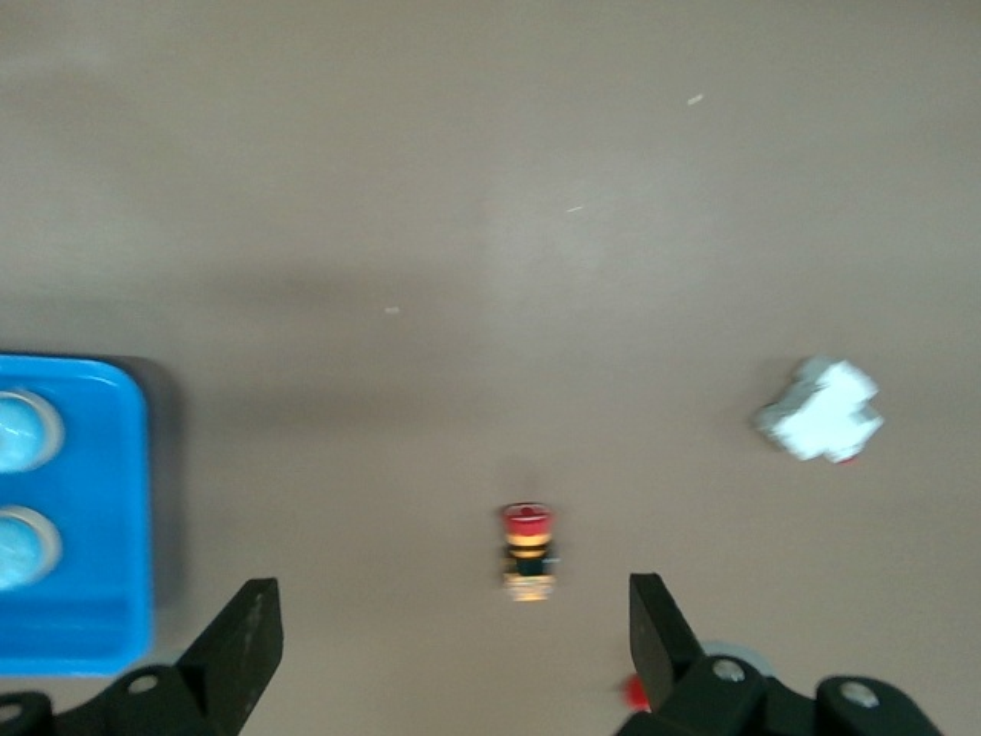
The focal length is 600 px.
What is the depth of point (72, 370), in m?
0.438
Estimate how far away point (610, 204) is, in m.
0.478
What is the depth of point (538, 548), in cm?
49.6
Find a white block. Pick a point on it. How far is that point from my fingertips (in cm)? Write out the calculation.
Where the fingertips would meet: at (454, 586), depth ~ 16.4 cm
White block: at (820, 411), depth ~ 48.4 cm
Ahead = object depth - fingertip depth = 48.4 - 16.4 = 32.0 cm
Right of the fingertips ~ 28.0 cm
Down from the fingertips ~ -2.6 cm
Straight-line distance = sqrt(ahead**2 + right**2 + down**2) = sqrt(32.0**2 + 28.0**2 + (-2.6)**2) = 42.6 cm
